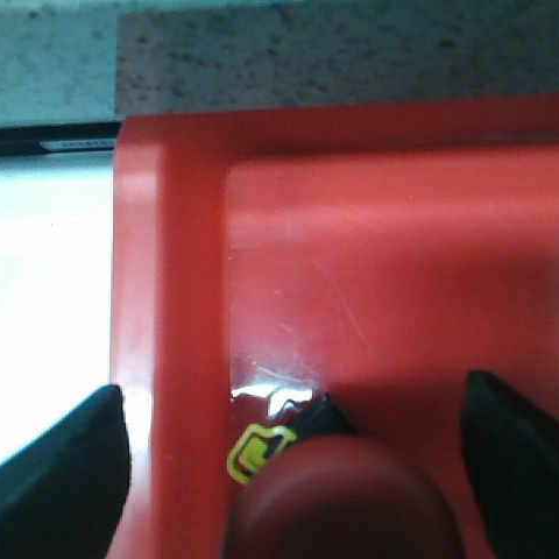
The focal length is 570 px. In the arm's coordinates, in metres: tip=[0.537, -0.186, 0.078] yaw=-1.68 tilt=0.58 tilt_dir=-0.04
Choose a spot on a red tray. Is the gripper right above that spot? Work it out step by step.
Red tray: at (369, 253)
Going straight down, the gripper lands at: (304, 423)
Offset right in the image ≈ 0.019 m
Offset up in the image ≈ 0.045 m
Image right, in the arm's axes = (cos(yaw), sin(yaw)) = (cos(-1.68), sin(-1.68)) = (-0.109, -0.994)
Image up, in the arm's axes = (-sin(yaw), cos(yaw)) = (0.994, -0.109)
Move = offset right · image right + offset up · image up = 0.019 · (-0.109, -0.994) + 0.045 · (0.994, -0.109) = (0.043, -0.024) m
Target = tip + move = (0.537, -0.186) + (0.043, -0.024) = (0.580, -0.210) m
Distance to move = √(0.043² + (-0.024)²) = 0.049 m
Lined up (within 0.02 m)? 0.049 ≥ 0.02, so no
